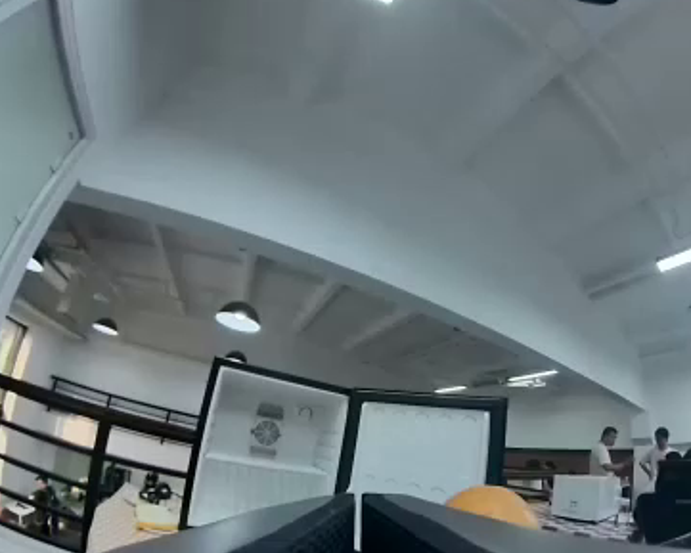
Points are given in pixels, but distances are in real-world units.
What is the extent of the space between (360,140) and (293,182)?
872mm

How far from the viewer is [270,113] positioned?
242.2cm

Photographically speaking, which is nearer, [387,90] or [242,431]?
[242,431]

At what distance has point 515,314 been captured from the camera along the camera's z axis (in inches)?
105.47

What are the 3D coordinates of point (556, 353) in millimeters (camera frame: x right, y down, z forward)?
(2447, 770, 2803)

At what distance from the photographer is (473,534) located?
54 mm

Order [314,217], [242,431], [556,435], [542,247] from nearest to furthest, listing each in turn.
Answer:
[242,431] → [314,217] → [542,247] → [556,435]

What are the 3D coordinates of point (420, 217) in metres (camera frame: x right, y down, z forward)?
(0.653, -0.541, 2.578)

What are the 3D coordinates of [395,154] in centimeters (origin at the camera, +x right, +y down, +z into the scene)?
(45.9, -118.1, 276.2)

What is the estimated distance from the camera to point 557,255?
343.2 cm

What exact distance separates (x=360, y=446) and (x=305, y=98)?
9.626 feet

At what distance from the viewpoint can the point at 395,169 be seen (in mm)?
2683

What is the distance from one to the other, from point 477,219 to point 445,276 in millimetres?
946

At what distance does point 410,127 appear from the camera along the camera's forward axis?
272.3cm

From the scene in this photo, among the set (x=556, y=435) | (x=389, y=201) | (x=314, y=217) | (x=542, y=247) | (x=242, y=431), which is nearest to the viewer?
(x=242, y=431)

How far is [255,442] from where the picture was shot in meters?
0.839

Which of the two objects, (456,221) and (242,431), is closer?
(242,431)

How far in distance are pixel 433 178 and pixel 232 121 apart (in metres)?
1.870

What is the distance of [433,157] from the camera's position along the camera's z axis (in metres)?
2.980

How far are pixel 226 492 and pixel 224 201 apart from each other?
1.753m

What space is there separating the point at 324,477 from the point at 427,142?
2973 mm

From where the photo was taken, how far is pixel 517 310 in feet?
8.933
